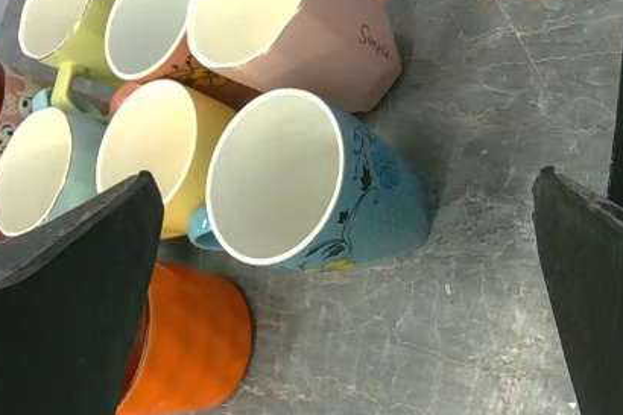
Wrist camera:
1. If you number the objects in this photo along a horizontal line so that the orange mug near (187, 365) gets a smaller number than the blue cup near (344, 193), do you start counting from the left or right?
left
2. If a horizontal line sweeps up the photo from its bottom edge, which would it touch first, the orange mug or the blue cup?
the orange mug
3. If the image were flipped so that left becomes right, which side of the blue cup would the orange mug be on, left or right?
right
